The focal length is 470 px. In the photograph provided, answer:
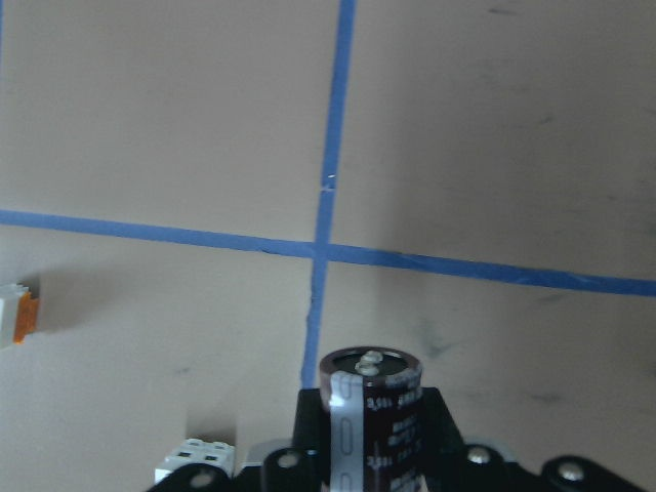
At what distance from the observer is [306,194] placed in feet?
0.998

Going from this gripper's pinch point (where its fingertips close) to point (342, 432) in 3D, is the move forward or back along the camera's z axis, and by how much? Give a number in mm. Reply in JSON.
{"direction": "back", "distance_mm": 32}

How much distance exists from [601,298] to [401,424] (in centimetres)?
21.7

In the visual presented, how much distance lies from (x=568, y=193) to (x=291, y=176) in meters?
0.170

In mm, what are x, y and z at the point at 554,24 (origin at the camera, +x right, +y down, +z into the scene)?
(132, -131, 281)

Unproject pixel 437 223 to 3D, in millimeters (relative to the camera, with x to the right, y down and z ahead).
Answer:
(65, -13, 297)

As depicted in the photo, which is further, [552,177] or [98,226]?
[98,226]

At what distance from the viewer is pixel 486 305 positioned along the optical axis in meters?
0.297

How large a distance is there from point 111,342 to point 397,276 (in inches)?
7.91

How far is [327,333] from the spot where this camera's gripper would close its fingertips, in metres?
0.149

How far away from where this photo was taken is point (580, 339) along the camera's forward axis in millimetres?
292

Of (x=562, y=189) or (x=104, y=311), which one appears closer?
(x=562, y=189)

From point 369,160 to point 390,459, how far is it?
204mm

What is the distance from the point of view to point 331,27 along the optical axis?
29.5 centimetres

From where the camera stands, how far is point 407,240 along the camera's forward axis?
0.299 m

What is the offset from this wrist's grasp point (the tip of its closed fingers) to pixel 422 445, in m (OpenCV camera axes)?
(0.014, -0.001, -0.023)

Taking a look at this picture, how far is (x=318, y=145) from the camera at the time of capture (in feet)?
0.989

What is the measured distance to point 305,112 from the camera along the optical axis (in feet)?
0.987

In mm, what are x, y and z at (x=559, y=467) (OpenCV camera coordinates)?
(51, 50, 106)

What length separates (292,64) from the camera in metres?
0.300

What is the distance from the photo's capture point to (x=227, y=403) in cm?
32.0

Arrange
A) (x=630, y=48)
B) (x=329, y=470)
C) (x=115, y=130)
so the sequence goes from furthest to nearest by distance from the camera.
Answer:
(x=115, y=130)
(x=630, y=48)
(x=329, y=470)

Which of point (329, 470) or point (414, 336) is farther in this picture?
point (414, 336)

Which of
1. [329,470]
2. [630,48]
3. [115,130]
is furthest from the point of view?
[115,130]

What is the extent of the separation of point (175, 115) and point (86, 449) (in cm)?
24.2

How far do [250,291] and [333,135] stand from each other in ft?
0.376

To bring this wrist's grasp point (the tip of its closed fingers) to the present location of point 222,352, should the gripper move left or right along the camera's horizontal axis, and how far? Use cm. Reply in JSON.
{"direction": "left", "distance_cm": 8.5}
